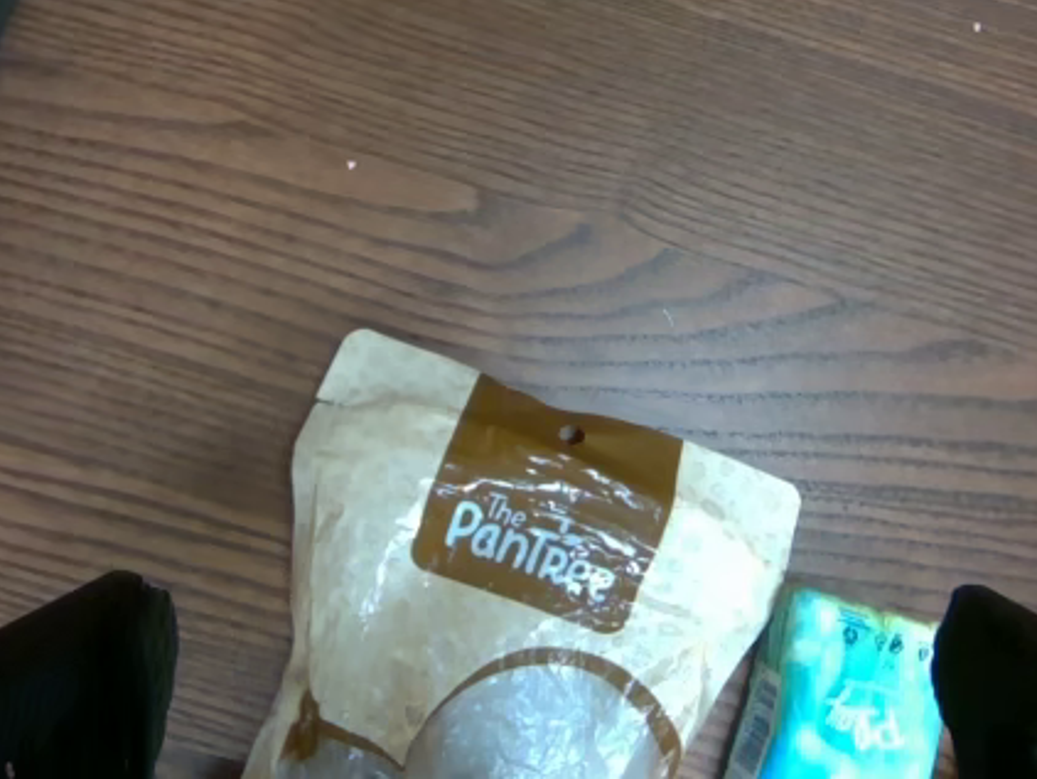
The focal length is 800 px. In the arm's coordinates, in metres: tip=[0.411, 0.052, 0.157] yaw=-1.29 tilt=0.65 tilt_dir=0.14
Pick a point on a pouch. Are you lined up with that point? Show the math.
Pouch: at (524, 507)
Where the gripper would land, going straight down: (495, 543)
Offset right in the image ≈ 0.009 m
Offset up in the image ≈ 0.010 m
Image right, in the arm's axes = (cos(yaw), sin(yaw)) = (cos(-1.29), sin(-1.29)) = (0.277, -0.961)
Image up, in the arm's axes = (-sin(yaw), cos(yaw)) = (0.961, 0.277)
Move = offset right · image right + offset up · image up = 0.009 · (0.277, -0.961) + 0.010 · (0.961, 0.277) = (0.012, -0.006) m
New position = tip + move = (0.411, 0.052) + (0.012, -0.006) = (0.423, 0.046) m
Length of the move = √(0.012² + (-0.006)²) = 0.013 m
Lined up (within 0.02 m)? 0.013 < 0.02, so yes
